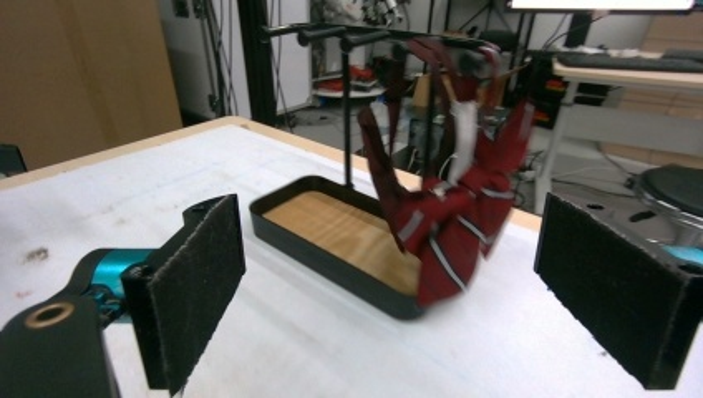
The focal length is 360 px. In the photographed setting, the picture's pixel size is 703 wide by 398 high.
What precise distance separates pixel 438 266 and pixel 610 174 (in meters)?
2.18

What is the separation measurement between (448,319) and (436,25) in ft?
10.70

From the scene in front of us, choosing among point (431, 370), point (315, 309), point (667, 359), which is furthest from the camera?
point (315, 309)

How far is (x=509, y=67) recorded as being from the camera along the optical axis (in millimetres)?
2652

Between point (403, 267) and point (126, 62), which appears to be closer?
point (403, 267)

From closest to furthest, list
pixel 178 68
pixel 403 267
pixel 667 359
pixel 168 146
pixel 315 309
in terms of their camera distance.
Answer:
pixel 667 359 < pixel 315 309 < pixel 403 267 < pixel 168 146 < pixel 178 68

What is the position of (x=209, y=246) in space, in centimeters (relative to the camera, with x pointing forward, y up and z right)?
(8.1, -1.1, -3.2)

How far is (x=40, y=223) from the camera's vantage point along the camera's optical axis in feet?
1.25

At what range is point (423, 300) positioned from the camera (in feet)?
0.85

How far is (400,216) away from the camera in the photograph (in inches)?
9.54

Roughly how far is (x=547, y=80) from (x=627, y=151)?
681mm

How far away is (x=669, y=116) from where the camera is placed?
145.0cm

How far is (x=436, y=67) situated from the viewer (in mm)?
232

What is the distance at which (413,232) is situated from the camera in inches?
9.38

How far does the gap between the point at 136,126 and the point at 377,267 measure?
188.5 centimetres

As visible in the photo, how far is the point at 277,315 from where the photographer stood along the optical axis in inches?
10.92

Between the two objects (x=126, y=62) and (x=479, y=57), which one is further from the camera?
(x=126, y=62)

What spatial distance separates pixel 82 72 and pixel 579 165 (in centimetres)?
255.3

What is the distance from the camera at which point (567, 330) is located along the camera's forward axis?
0.27 m

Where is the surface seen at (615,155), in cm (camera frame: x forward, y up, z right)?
(218.6, 26.5, 161.8)

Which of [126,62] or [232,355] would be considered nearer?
[232,355]

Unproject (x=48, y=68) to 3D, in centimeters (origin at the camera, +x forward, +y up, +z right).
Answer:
(146.6, 53.1, -123.9)

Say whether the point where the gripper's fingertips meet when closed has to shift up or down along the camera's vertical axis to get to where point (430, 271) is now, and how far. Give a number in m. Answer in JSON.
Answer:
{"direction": "down", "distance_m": 0.045}

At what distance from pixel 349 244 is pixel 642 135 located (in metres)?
1.74

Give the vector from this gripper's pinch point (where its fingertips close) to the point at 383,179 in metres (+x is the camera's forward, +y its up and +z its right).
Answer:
(0.145, 0.020, 0.014)

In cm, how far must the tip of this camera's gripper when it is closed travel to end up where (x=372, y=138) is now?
15.3

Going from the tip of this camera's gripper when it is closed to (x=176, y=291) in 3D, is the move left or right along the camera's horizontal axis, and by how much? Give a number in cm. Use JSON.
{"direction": "left", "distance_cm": 4.1}
